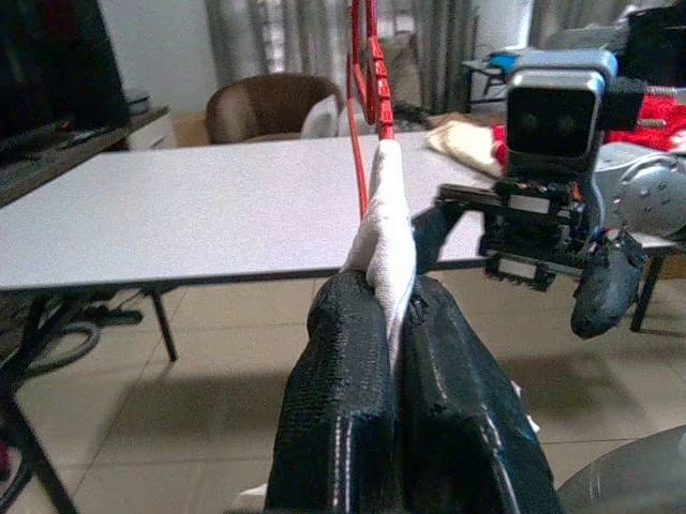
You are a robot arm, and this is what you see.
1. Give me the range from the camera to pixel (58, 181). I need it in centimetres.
96.2 centimeters
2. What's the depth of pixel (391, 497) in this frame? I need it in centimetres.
6.8 centimeters
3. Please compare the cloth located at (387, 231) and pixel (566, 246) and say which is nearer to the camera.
the cloth located at (387, 231)
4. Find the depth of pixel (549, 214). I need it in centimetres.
22.2 centimeters
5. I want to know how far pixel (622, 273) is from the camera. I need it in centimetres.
20.0 centimeters
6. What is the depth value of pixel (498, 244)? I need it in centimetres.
24.4 centimeters
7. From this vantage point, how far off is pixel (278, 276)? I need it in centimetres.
58.5 centimeters
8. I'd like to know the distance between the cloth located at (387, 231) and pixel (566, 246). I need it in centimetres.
16.9 centimeters
